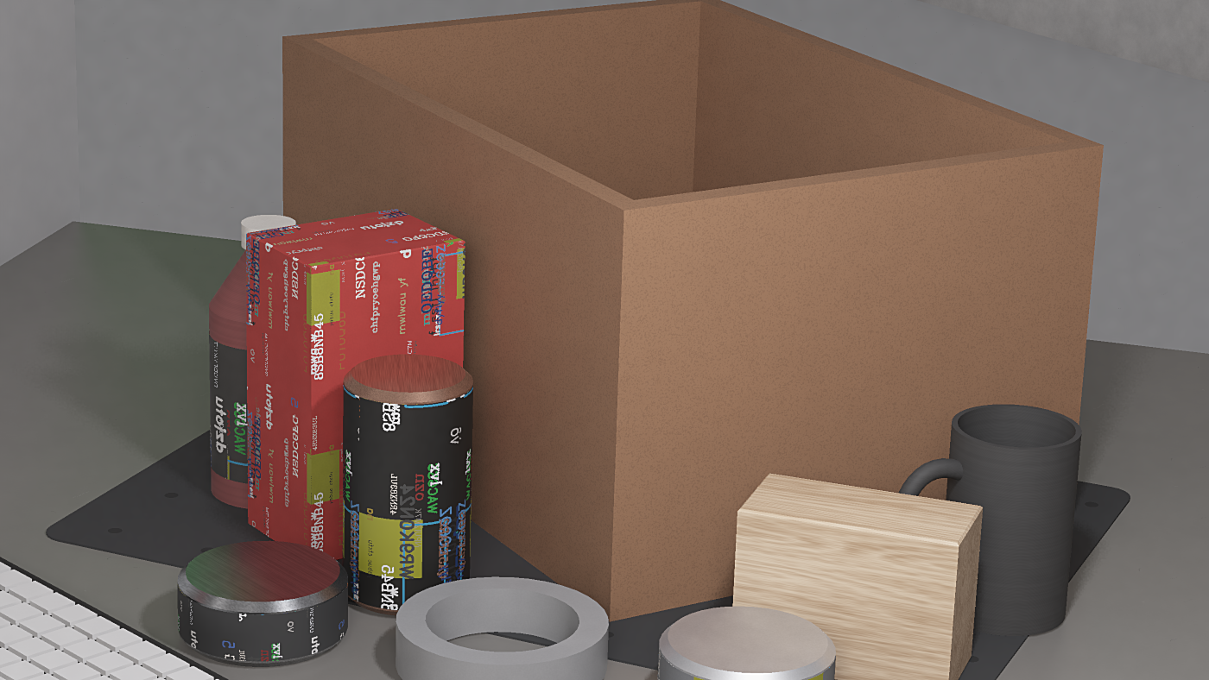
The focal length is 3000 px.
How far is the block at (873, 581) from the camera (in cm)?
148.1
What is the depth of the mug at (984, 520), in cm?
158.0
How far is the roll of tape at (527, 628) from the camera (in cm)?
147.2
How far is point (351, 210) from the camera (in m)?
1.740
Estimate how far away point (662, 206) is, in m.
1.478
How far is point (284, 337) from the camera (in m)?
1.575
